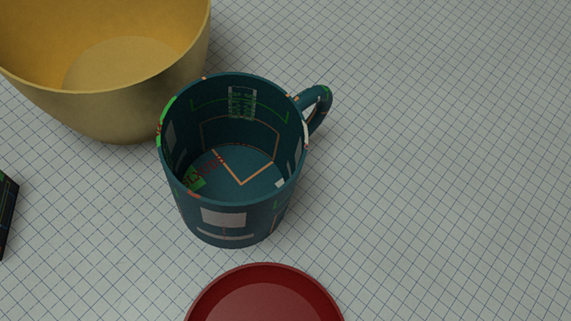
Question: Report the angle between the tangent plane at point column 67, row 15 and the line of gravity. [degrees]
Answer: 13 deg

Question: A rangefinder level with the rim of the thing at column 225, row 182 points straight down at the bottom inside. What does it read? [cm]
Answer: 8.6 centimetres

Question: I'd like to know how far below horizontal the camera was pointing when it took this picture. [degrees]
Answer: 65 deg

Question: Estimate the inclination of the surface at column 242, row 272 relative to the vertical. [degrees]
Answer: 26 deg

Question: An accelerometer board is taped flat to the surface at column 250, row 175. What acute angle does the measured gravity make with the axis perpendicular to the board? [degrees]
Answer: 0 deg

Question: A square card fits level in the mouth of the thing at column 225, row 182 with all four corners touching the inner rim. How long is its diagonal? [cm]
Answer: 7.3 centimetres

